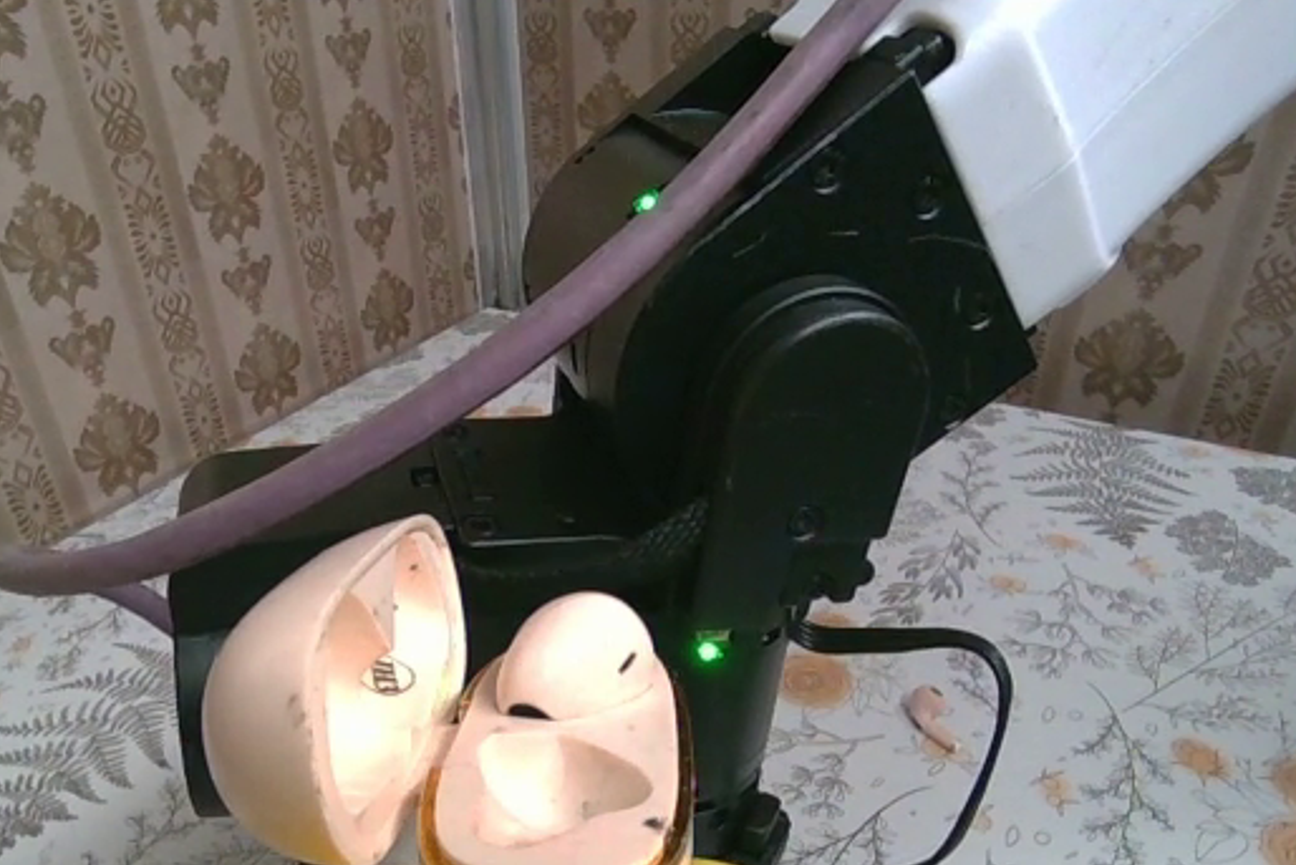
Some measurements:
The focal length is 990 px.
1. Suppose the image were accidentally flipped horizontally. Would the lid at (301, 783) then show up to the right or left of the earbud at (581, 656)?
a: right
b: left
a
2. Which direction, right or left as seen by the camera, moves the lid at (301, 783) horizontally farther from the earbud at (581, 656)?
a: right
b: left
b
